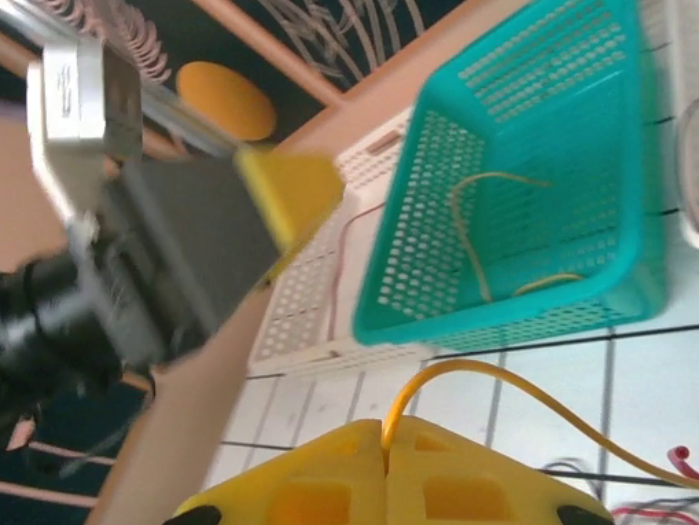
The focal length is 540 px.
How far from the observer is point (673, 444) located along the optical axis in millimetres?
322

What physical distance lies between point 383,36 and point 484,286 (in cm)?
39.2

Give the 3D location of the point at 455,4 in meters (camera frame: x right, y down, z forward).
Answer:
(0.129, -0.315, 0.647)

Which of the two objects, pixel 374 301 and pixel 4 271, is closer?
pixel 374 301

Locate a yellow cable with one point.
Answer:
(543, 399)

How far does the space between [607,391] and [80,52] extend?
0.371 m

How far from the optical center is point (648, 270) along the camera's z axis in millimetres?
327

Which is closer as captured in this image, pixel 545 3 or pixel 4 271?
pixel 545 3

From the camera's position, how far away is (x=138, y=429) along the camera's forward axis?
0.831 metres

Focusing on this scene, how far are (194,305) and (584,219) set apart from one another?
39.1 cm

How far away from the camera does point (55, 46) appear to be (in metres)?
0.214

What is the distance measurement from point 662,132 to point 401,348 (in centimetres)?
29.9

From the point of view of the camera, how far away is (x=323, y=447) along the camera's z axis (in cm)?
7.9

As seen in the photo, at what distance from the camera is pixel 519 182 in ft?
1.837

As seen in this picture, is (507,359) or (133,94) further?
(507,359)

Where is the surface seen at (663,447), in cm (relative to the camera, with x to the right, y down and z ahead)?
(19.4, 11.4, 32.6)

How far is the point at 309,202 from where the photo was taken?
17.8 centimetres

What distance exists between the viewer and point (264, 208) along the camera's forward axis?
0.169 meters
